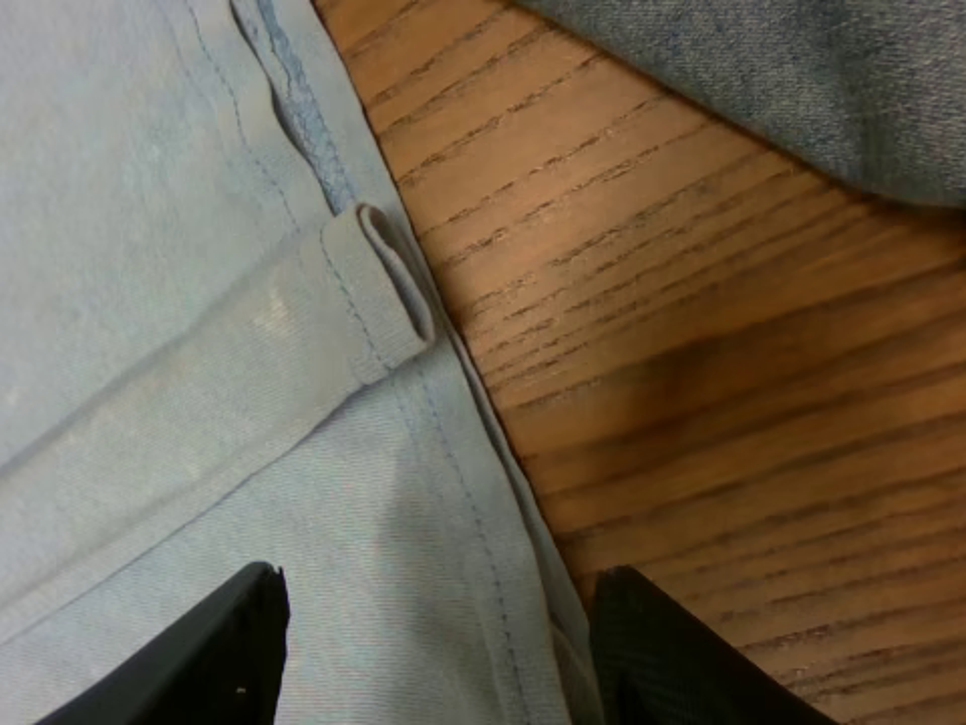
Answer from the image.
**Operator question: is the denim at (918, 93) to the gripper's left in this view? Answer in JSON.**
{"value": false}

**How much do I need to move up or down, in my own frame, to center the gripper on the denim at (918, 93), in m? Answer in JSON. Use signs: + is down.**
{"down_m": -0.067}

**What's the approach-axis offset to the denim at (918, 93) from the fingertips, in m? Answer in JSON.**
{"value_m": 0.030}

